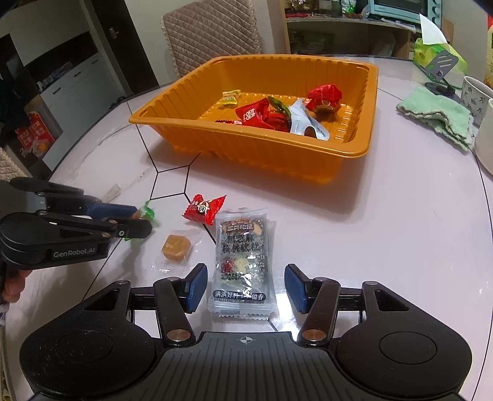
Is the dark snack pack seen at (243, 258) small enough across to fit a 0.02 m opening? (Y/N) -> N
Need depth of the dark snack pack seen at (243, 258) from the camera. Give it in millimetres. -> 161
